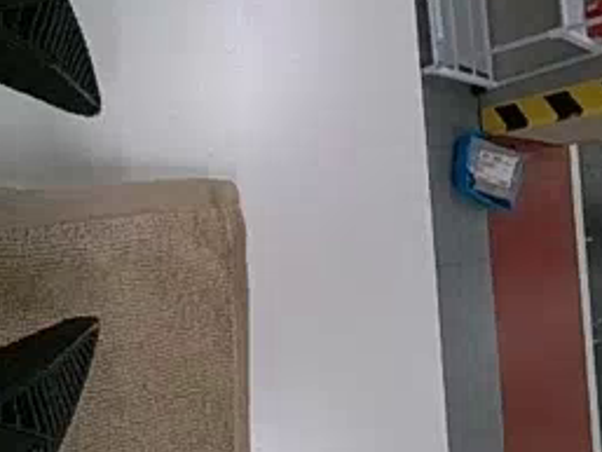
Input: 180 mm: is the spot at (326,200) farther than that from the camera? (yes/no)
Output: yes
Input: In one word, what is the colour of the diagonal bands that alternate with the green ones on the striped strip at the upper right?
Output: Yellow-and-black
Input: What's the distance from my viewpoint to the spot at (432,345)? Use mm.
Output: Estimated at 366 mm.
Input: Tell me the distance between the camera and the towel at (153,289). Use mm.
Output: 235 mm from the camera.
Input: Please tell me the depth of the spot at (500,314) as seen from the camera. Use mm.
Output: The spot at (500,314) sits about 2003 mm away.
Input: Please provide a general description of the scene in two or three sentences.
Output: A piece of fabric lies on a smooth, pale surface, with two dark, ridged gripper fingers entering from the left edge. Beyond the surface, the floor is visible along with a blue container, a white metal frame, and a strip with warning stripes.
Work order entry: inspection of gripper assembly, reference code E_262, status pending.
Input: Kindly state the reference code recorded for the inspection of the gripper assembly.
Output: The reference code recorded for the inspection is E_262.
